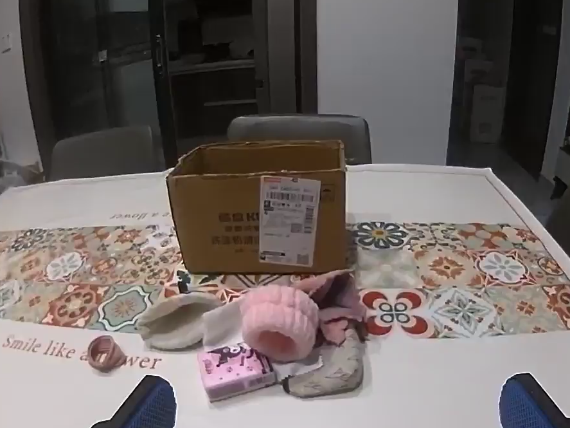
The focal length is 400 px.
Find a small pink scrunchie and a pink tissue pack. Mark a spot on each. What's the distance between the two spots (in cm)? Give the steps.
Small pink scrunchie: pixel (279, 316), depth: about 35.8 cm
Pink tissue pack: pixel (229, 371), depth: about 36.4 cm
Difference in the image plane: about 7.6 cm
Depth difference = 36.4 - 35.8 = 0.6 cm
Straight-line distance = sqrt(difference in the image plane^2 + depth difference^2) = sqrt(7.6^2 + 0.6^2) = 7.6 cm
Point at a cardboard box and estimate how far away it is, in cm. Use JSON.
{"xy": [214, 185], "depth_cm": 46.9}
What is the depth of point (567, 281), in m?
0.527
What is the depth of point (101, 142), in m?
0.925
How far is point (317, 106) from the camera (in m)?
1.605
